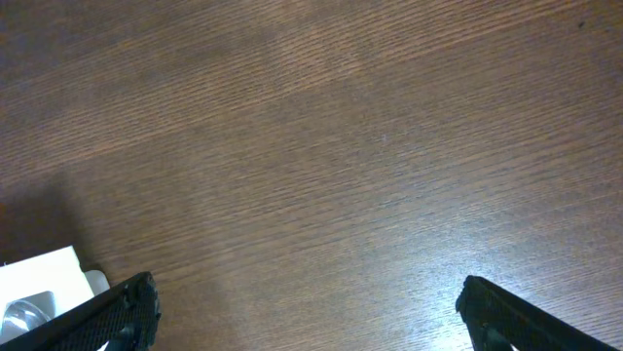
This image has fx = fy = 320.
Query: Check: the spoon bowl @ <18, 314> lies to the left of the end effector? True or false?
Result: true
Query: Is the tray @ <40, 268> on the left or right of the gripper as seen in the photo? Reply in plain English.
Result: Relative to the gripper, the tray @ <40, 268> is on the left.
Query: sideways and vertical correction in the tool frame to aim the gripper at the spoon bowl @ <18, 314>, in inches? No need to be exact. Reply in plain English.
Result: The alignment correction needed for the spoon bowl @ <18, 314> in the gripper's frame is 7 in to the left and 4 in down.
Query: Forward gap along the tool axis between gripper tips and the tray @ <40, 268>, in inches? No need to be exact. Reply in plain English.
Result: Projected onto the approach axis, the distance from the fingertips to the tray @ <40, 268> comes to 2 in.
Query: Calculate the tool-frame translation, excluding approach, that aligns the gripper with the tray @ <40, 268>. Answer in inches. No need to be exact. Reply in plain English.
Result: The sideways and vertical offset from the gripper's axis to the tray @ <40, 268> is 6 in to the left and 2 in down.
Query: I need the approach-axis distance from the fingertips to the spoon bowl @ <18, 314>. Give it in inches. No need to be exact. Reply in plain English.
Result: Along where the gripper points, the separation between its tips and the spoon bowl @ <18, 314> is 3 in.
